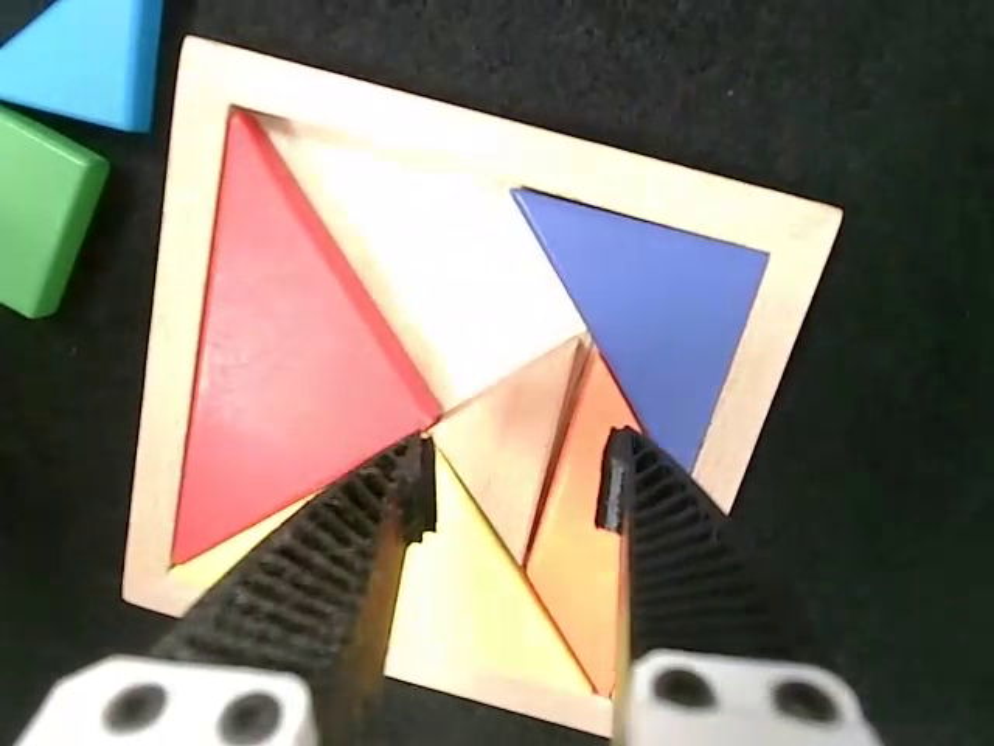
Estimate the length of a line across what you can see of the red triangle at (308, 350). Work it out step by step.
Real span ≈ 4.4 cm
Endpoints: (198, 336), (416, 365)
Span in pixels = √((416 - 198)² + (365 - 336)²) = 220 px
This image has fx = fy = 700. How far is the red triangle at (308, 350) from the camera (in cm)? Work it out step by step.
Distance from the camera = focal length × real span / span in pixels = 700 × 4.4 / 220 = 14.0 cm
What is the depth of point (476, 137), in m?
0.132
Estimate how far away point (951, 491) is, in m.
0.146
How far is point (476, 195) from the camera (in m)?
0.137
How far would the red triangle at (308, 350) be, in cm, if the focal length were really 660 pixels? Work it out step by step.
Distance from the camera = focal length × real span / span in pixels = 660 × 4.4 / 220 = 13.2 cm
